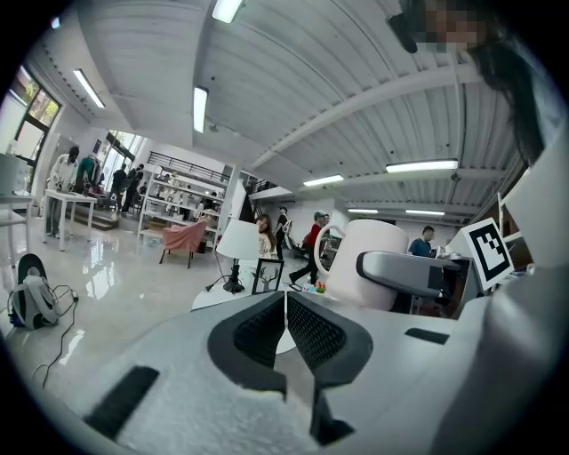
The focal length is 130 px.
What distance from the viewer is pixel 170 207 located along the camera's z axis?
2758 millimetres

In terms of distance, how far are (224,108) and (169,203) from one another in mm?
2437

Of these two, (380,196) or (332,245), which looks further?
(332,245)

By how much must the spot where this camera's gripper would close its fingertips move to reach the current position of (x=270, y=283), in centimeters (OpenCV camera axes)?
(-8.1, 25.2, 57.8)

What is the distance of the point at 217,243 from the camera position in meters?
3.454

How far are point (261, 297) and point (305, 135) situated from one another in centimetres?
262.3

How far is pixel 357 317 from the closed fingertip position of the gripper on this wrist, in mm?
59

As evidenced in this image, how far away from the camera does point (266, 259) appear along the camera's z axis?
659 millimetres

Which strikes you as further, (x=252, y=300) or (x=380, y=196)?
(x=380, y=196)

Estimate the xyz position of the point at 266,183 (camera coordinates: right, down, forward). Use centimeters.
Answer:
(-86.8, -207.1, 625.5)

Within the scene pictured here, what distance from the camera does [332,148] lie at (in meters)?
2.444

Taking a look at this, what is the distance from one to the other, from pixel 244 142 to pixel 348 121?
229.8cm

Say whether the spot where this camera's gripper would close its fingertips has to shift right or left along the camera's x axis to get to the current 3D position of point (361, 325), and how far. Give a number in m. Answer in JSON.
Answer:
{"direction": "right", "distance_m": 0.032}

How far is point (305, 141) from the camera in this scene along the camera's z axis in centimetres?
244.9

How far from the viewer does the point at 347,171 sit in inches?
122.63

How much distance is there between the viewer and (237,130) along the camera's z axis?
242.5 cm

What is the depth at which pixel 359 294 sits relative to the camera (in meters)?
0.115

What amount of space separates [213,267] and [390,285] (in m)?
2.800

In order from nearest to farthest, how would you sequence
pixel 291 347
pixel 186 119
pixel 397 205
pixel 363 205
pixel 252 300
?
1. pixel 252 300
2. pixel 291 347
3. pixel 186 119
4. pixel 397 205
5. pixel 363 205

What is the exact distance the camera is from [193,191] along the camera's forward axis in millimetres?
2936

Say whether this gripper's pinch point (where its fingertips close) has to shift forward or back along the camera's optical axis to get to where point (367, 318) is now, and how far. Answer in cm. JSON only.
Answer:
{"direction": "back", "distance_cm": 5.1}

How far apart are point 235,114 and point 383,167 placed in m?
3.231

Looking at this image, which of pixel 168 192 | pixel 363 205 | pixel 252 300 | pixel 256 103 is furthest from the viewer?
pixel 363 205

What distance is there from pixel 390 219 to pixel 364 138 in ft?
14.913

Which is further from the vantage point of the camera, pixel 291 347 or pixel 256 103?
pixel 256 103

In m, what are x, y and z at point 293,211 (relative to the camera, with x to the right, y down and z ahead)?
(0.437, -0.712, 6.137)

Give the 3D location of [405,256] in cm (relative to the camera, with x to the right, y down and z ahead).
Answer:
(10.2, 2.5, 8.8)
